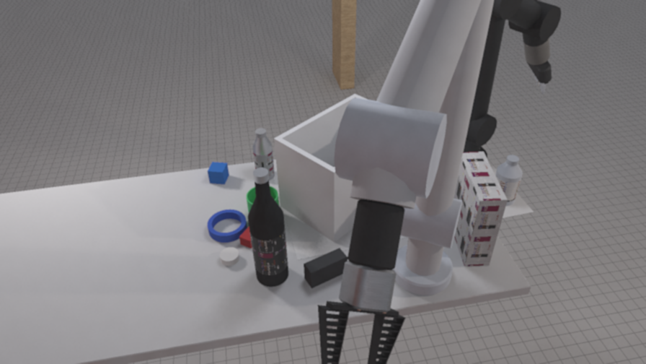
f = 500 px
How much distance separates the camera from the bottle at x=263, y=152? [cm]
139
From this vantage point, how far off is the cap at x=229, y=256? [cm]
120
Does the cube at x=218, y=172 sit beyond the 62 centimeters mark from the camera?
yes
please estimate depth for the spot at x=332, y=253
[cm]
116
